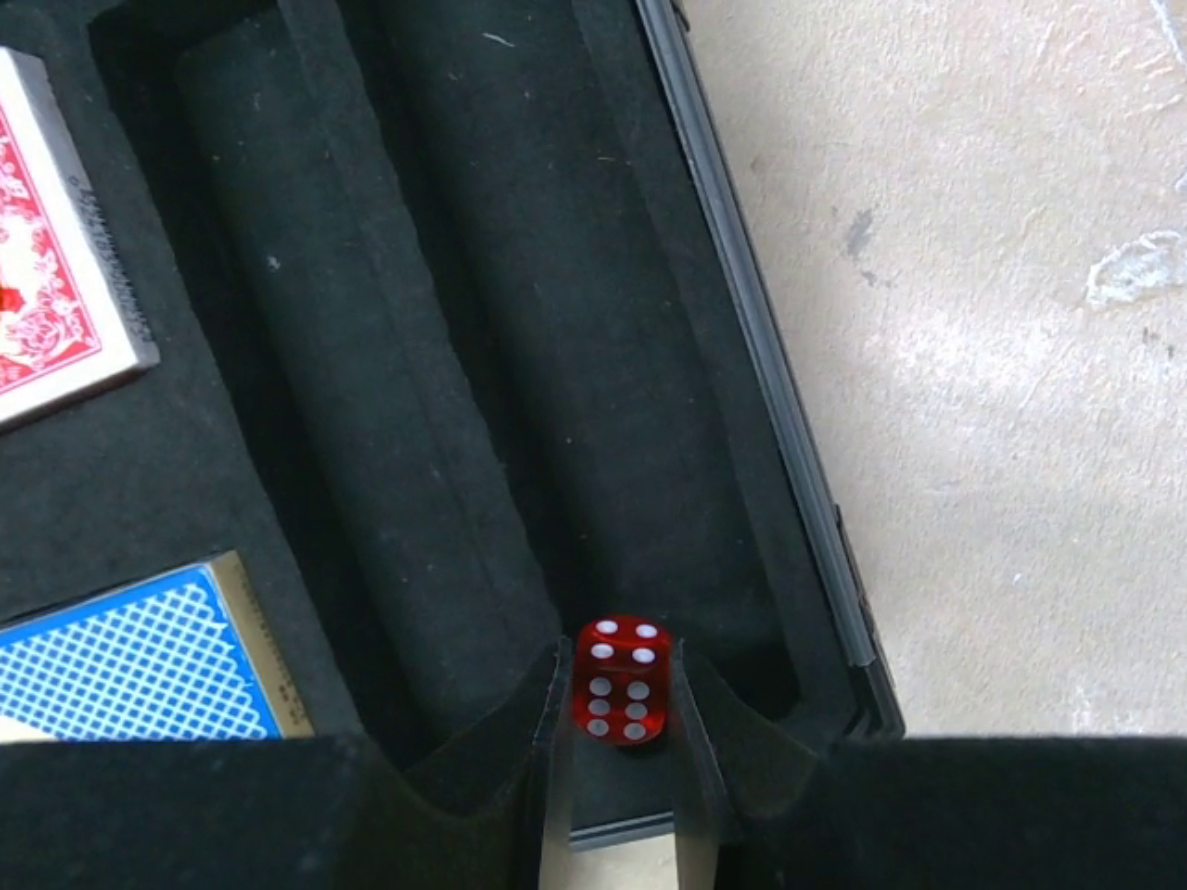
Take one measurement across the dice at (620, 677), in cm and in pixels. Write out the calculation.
Real size ≈ 2.2 cm
Edge pixels: (617, 744), (624, 616)
Apparent size = √((624 - 617)² + (744 - 616)²) = 128 px
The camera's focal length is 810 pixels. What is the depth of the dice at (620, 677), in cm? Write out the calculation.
Depth = focal length × real size / apparent size = 810 × 2.2 / 128 = 13.9 cm
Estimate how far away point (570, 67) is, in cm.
16.3
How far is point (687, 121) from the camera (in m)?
0.139
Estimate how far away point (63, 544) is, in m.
0.178
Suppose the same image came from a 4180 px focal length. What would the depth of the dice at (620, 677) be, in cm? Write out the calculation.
Depth = focal length × real size / apparent size = 4180 × 2.2 / 128 = 71.8 cm
